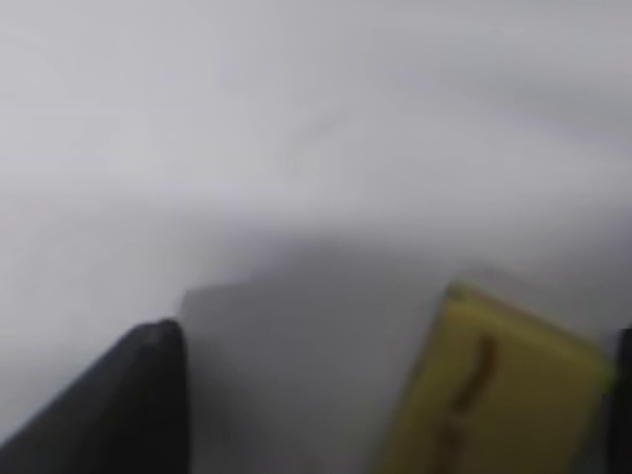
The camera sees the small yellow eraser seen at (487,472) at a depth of 12 cm.
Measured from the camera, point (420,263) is 12 cm away.
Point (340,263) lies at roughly 12 cm from the camera.
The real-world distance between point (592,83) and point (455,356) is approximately 4 cm.
